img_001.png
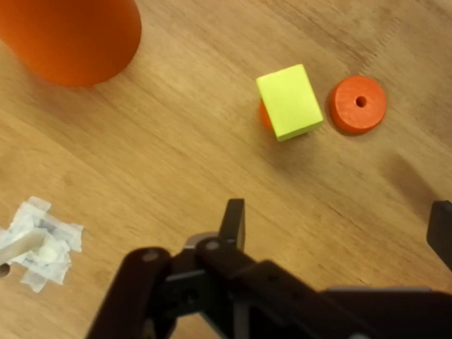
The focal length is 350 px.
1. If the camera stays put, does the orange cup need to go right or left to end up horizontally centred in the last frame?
Right.
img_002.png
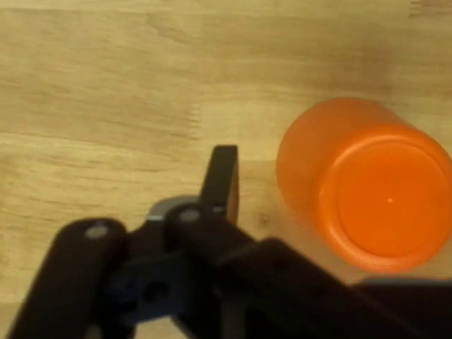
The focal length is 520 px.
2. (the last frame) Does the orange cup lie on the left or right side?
Right.
